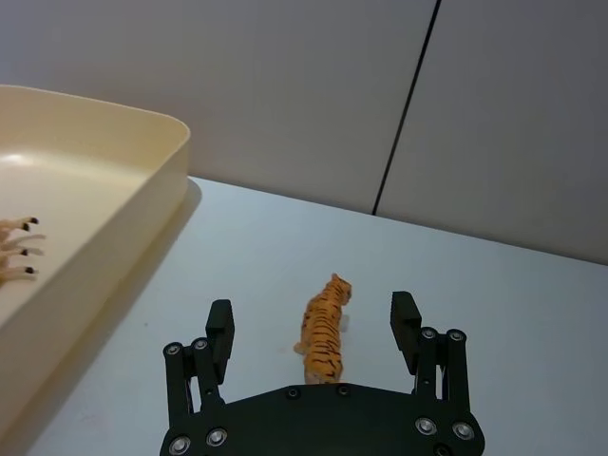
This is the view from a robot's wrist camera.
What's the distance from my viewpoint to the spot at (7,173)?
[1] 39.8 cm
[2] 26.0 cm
[1] 39.8 cm
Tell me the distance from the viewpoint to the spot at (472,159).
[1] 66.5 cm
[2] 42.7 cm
[2] 42.7 cm
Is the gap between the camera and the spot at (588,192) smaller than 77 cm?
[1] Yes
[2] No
[1] Yes
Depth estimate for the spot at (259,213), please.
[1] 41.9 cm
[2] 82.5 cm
[1] 41.9 cm
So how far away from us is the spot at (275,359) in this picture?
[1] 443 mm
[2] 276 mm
[2] 276 mm
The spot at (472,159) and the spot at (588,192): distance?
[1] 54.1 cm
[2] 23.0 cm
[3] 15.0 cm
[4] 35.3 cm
[3] 15.0 cm
